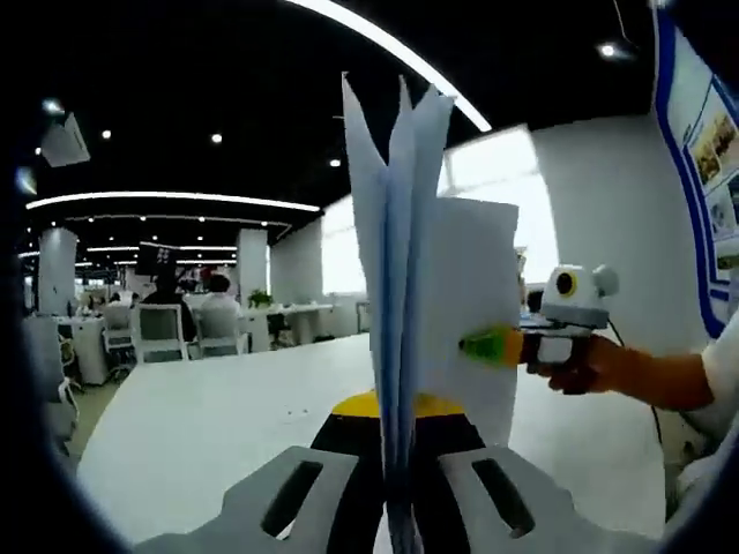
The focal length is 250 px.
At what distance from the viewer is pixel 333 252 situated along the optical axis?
460.2cm

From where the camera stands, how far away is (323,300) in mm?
4798

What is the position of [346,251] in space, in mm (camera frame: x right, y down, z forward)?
(-804, -483, 4293)

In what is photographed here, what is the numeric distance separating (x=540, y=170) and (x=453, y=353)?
2.644m

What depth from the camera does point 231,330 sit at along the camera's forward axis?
1.925m

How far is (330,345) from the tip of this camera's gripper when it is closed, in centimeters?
101.9

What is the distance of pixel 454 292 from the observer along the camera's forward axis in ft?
0.611

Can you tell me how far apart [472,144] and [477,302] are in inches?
119.87

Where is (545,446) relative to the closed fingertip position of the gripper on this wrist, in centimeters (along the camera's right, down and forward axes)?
(22.9, 19.7, 11.5)

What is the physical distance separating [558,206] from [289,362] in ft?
8.276

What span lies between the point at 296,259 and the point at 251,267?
3.833 ft

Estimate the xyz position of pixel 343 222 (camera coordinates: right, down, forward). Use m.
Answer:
(-0.900, -1.039, 4.389)

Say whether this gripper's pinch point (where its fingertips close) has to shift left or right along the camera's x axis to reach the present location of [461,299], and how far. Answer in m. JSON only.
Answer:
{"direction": "right", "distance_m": 0.057}

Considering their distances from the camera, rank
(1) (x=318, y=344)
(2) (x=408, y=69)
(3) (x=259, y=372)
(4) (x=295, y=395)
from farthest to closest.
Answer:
(2) (x=408, y=69), (1) (x=318, y=344), (3) (x=259, y=372), (4) (x=295, y=395)

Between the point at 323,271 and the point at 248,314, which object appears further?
the point at 323,271

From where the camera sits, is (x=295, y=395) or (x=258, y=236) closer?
(x=295, y=395)

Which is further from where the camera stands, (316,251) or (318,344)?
(316,251)

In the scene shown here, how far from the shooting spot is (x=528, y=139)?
205.4 centimetres

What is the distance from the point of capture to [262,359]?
0.812 meters

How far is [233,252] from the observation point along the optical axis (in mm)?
5684

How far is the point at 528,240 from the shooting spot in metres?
2.180

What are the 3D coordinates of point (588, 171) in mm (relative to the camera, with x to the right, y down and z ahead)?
(1926, -1046, 1627)

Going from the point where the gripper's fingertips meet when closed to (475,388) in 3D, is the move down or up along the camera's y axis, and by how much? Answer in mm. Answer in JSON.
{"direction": "down", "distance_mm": 48}

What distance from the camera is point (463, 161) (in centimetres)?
267.9

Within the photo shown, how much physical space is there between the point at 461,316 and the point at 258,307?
3680 mm

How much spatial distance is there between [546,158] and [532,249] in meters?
1.008

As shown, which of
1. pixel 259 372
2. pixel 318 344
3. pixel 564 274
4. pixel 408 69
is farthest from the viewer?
pixel 408 69
